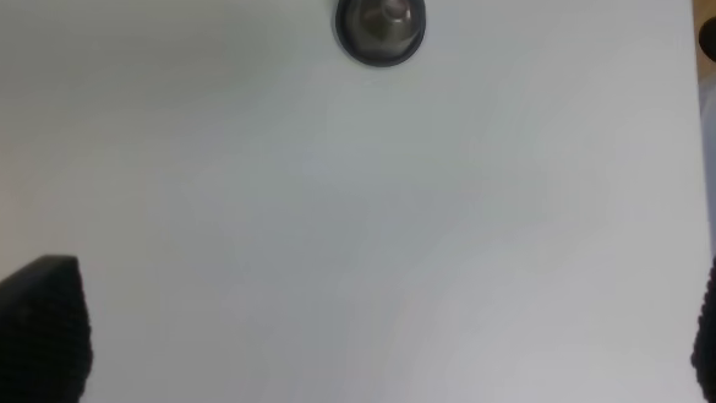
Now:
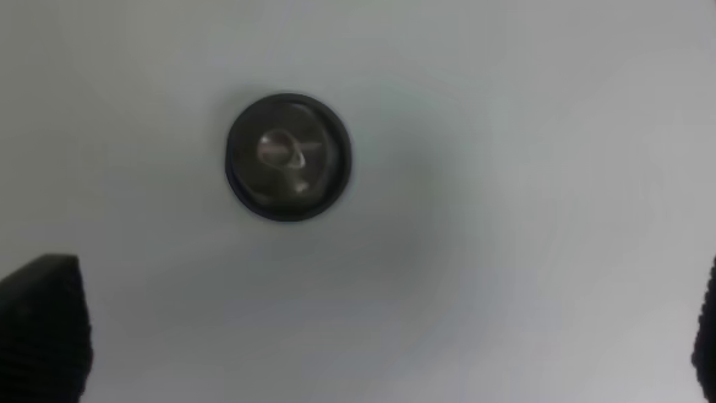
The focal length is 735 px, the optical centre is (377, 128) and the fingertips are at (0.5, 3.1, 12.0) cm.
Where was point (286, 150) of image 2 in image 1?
[403, 9]
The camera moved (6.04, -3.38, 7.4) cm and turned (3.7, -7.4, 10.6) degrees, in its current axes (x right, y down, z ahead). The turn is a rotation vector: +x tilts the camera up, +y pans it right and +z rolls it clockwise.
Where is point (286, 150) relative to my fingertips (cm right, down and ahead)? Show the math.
Match in image 1: (403, 9)
Lens distortion: small
With the camera's turn undone = (403, 9) rotated by (-3.7, 7.4, -10.6) degrees = (480, 44)
Disparity in x = 480 - 286 = 194 px
Pixels from centre = 480 - 377 = 103 px
Depth = (focal length · move right - pixels from centre · move ahead) / disparity = (735 · 6.04 - 103 · 7.4) / 194 = (4439.4 - 762.2) / 194 = 3677.2 / 194 = 19.0 cm
Right of the camera = (x - centre x) · depth / focal length = (286 - 377) · 19.0 / 735 = -2.4 cm
Down from the camera = (y - centre y) · depth / focal length = (150 - 128) · 19.0 / 735 = 0.6 cm
Offset = (right, down, depth) - fingertips = (-2.4, 0.6, 19.0) - (0.5, 3.1, 12.0) = (-2.9, -2.5, 7.0) cm
Is that point where the fingertips would close? no
